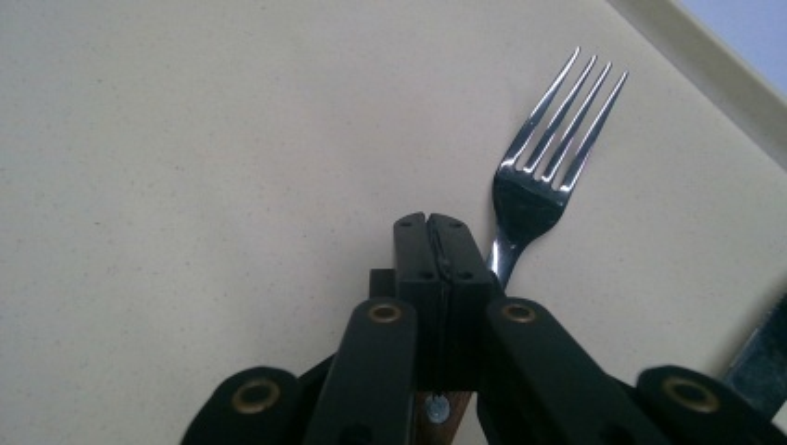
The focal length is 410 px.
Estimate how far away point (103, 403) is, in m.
0.09
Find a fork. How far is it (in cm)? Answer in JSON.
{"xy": [531, 197], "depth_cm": 12.6}
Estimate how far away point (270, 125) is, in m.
0.13
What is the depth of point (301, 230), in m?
0.12
